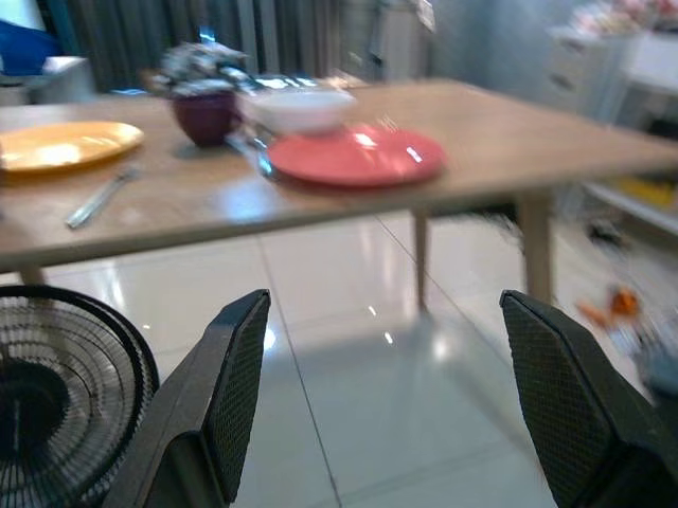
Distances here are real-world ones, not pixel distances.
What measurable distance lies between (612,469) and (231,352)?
0.07m

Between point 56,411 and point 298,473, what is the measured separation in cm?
52.7

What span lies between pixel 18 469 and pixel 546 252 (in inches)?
29.37

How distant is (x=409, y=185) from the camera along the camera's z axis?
47.0cm

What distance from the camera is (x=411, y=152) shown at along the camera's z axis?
516 millimetres

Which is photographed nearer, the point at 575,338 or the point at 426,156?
the point at 575,338

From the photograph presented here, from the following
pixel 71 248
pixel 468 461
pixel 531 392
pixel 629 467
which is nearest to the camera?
pixel 629 467

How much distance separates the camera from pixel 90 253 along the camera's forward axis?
0.38 metres

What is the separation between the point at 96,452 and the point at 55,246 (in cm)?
30.0

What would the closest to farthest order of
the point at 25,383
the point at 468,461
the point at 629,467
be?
1. the point at 629,467
2. the point at 25,383
3. the point at 468,461

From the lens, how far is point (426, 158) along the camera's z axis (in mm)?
499

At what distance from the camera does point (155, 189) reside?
469 mm

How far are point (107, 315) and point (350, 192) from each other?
350 mm

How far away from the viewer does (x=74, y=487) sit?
0.51 meters

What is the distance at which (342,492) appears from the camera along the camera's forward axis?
0.85 meters

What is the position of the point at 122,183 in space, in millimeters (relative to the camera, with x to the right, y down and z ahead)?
(-242, -71, 481)

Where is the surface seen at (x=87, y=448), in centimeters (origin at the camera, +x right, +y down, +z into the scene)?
(-30.7, 24.7, 52.2)

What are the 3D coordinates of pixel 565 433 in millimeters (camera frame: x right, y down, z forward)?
(40, 33, 76)

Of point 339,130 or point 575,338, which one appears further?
point 339,130

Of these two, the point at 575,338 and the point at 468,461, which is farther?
the point at 468,461

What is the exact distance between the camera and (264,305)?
10.4 centimetres

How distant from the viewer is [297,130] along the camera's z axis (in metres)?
0.61

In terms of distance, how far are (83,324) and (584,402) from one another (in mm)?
590
